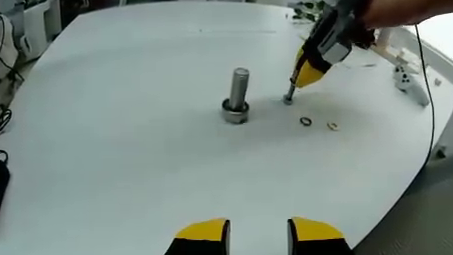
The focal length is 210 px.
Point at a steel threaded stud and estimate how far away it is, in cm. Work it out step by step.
Position in the image: (239, 91)
Edge pixels: (235, 123), (236, 68)
Apparent span = √((236 - 235)² + (123 - 68)²) = 55 px
Actual span ≈ 6.9 cm
Depth = focal length × actual span / apparent span = 210 × 6.9 / 55 = 26.3 cm
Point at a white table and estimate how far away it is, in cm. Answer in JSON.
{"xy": [123, 113], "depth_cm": 24.6}
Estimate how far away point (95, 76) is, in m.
0.30
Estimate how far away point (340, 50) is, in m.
0.23
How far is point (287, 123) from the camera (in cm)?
29.4
